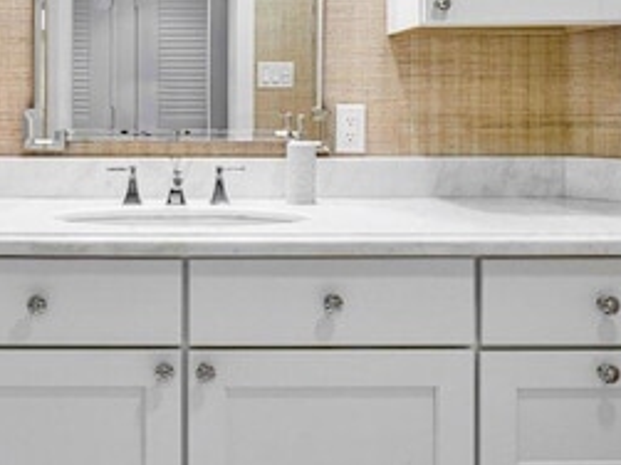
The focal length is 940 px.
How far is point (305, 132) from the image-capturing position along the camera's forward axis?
230 centimetres

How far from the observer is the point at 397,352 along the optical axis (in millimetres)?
1731

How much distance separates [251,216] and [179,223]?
0.17 m

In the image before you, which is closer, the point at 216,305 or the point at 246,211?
the point at 216,305

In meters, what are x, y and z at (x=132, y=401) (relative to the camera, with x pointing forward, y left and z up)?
(1.68, 0.32, -0.30)

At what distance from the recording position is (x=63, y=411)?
5.46ft

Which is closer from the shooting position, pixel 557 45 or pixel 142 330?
pixel 142 330

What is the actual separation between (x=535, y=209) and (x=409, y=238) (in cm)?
58

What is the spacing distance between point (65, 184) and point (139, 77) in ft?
1.03

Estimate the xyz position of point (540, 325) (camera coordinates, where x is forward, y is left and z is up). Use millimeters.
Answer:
(1762, -402, -159)

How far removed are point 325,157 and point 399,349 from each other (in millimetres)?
718

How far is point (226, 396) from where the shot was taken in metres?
1.70

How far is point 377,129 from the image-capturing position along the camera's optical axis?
234cm

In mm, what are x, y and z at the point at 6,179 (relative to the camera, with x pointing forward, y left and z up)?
(2184, 731, 125)

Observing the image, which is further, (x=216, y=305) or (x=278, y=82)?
(x=278, y=82)

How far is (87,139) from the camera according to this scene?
223cm

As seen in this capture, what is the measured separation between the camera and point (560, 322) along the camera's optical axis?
1766 mm

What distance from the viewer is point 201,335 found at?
168 cm

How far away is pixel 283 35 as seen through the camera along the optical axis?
225cm

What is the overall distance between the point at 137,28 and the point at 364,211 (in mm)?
686

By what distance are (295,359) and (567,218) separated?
670 millimetres
